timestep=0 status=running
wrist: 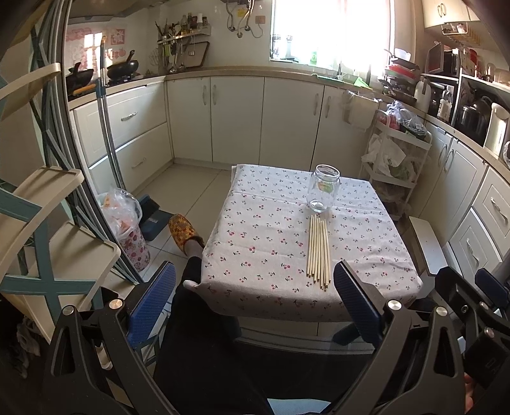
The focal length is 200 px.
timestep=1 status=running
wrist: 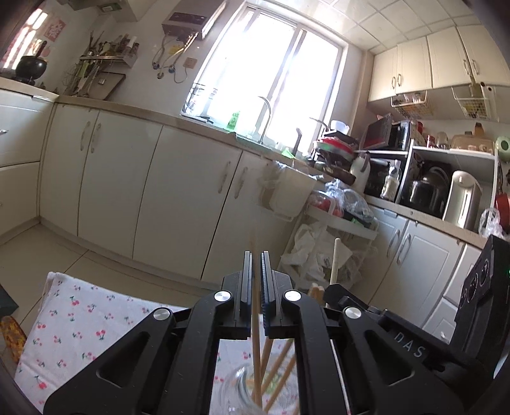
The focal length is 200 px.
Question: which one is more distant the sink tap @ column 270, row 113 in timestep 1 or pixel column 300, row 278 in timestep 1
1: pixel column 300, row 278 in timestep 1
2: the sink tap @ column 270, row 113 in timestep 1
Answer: 2

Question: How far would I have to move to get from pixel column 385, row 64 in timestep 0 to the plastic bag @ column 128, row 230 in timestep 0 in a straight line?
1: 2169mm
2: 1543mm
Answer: 1

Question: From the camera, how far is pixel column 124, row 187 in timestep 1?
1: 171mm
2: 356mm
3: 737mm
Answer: 3

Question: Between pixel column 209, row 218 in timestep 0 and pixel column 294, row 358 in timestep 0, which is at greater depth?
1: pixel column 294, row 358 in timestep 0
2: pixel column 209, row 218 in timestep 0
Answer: 2

